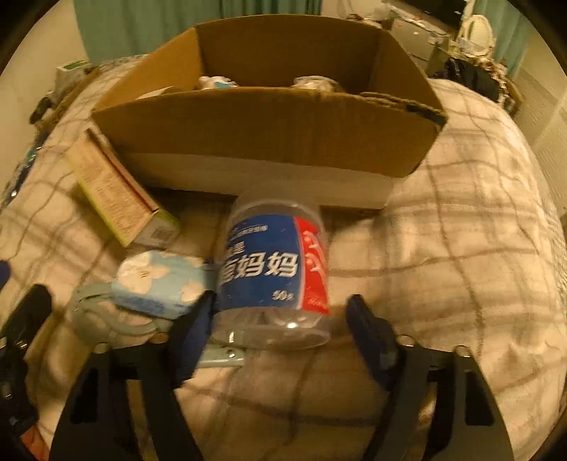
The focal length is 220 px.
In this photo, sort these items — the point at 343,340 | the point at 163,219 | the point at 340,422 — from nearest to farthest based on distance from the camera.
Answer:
the point at 340,422
the point at 343,340
the point at 163,219

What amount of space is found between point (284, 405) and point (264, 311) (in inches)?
2.12

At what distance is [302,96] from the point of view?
7.6 cm

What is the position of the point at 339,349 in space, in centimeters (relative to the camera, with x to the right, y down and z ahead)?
(2.8, 5.6, 9.8)

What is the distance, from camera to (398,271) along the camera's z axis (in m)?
0.12

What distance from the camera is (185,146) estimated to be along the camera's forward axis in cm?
10.8

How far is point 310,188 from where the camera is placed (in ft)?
0.44

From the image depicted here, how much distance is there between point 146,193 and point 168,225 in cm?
3.4

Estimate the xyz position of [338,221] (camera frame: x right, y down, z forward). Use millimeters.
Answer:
(43, -13, 168)

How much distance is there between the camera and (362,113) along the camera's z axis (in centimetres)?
7.9

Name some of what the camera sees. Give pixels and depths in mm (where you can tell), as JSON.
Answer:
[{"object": "clear jar", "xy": [273, 272]}, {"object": "cardboard box", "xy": [269, 135], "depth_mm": 97}]

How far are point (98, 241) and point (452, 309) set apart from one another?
0.793 ft

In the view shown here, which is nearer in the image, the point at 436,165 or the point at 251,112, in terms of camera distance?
the point at 251,112

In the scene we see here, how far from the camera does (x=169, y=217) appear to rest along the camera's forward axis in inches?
5.65

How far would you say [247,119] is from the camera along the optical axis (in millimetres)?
89

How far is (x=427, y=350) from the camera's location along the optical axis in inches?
2.46

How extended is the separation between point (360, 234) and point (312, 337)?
0.307 ft

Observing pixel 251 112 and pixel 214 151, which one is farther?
pixel 214 151
